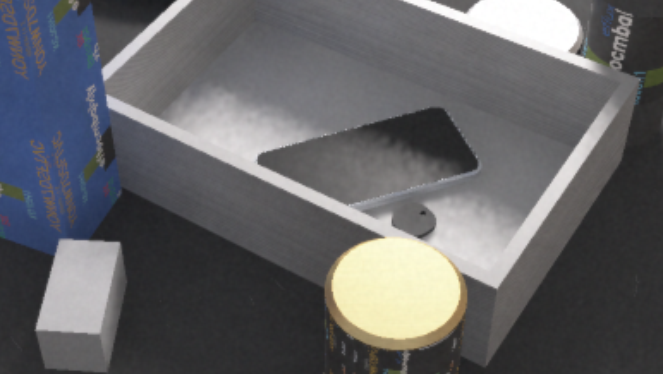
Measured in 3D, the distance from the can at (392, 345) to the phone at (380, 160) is 24 centimetres.
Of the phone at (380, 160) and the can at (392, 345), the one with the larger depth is the phone.
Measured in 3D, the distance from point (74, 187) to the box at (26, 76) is 11 centimetres.
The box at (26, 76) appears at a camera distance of 72 centimetres.
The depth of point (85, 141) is 80 centimetres.
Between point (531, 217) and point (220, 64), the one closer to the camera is point (531, 217).
